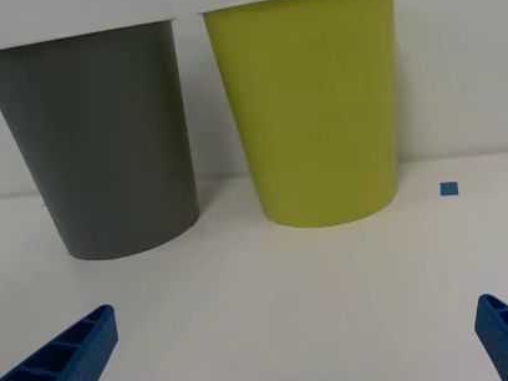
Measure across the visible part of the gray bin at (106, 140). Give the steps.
Physical size ≈ 16.3 cm
Edges: (25, 158), (185, 132)
Apparent size = sqrt((185 - 25)^2 + (158 - 132)^2) = 162 px
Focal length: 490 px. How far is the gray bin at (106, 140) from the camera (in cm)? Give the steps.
Depth = focal length * physical size / apparent size = 490 * 16.3 / 162 = 49.3 cm
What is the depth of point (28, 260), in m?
0.553
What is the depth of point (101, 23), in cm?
66.3
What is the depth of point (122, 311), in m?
0.417
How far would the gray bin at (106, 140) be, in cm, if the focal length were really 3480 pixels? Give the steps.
Depth = focal length * physical size / apparent size = 3480 * 16.3 / 162 = 350.1 cm
